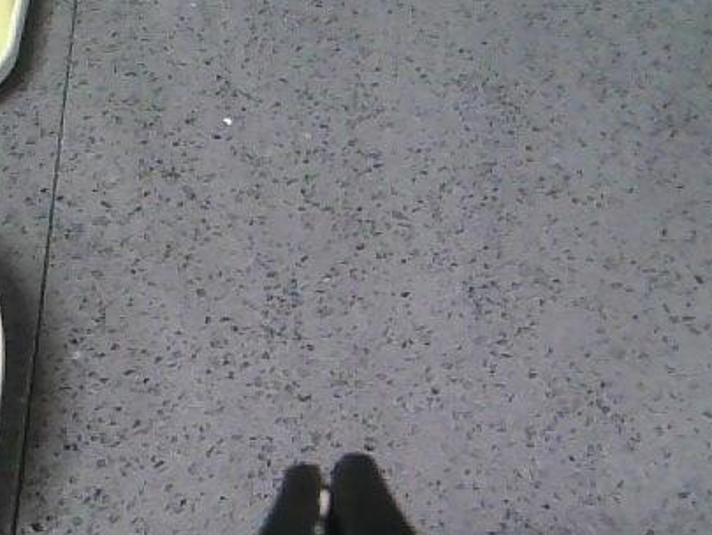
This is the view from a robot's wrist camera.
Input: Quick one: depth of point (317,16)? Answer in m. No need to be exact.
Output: Around 0.38 m.
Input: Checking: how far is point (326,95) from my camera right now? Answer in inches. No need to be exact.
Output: Around 14 in.
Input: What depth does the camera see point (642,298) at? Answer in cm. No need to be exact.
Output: Around 29 cm.
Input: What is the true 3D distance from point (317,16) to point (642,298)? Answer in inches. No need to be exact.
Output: Around 7 in.
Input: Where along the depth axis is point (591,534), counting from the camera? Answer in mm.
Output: Around 240 mm.
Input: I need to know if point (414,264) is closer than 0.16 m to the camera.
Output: No.
